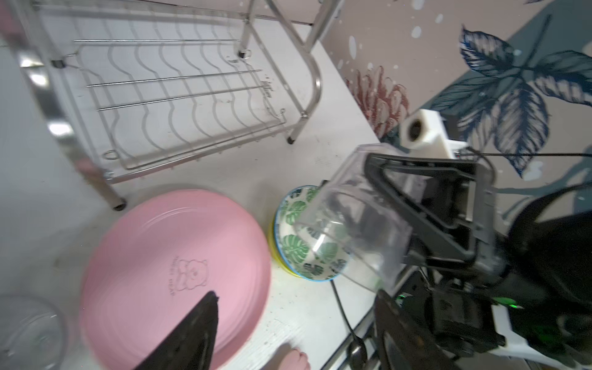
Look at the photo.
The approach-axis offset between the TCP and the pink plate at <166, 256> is 0.13 m.
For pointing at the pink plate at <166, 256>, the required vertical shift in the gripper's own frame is down.
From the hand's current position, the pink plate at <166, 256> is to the left.
